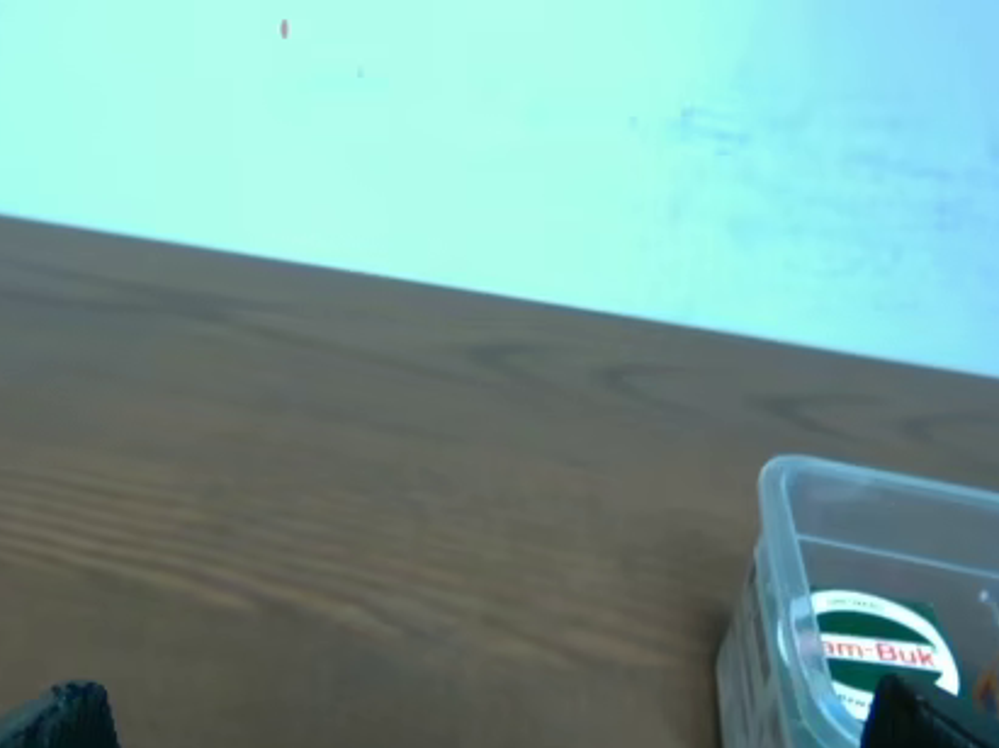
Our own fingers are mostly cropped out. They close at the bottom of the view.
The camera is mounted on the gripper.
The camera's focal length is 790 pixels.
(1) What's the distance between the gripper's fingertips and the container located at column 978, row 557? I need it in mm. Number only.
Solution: 285
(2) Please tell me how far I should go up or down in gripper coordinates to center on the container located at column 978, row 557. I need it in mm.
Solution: down by 102
